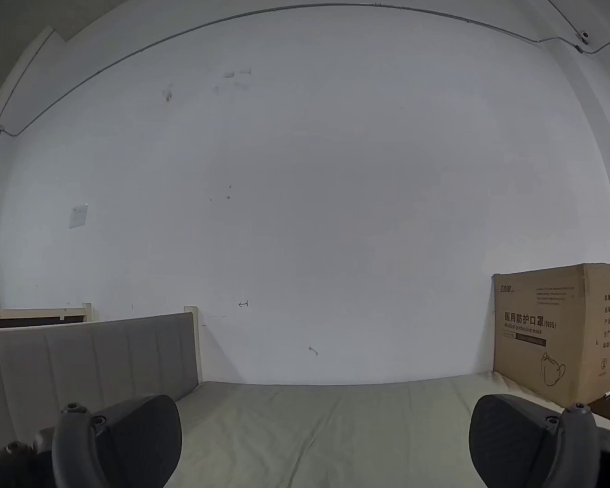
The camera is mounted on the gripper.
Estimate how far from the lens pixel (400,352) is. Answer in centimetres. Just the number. 110
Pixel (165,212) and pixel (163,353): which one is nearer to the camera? pixel (163,353)
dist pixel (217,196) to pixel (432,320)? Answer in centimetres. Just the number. 127
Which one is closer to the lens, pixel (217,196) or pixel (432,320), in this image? pixel (432,320)
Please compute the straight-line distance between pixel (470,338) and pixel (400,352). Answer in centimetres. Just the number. 38
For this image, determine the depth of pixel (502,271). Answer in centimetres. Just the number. 109
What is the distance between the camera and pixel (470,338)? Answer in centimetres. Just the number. 106
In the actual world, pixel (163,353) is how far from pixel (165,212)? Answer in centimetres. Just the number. 82
